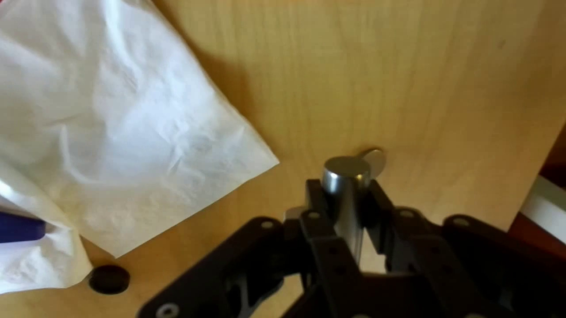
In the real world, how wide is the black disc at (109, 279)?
roughly 0.033 m
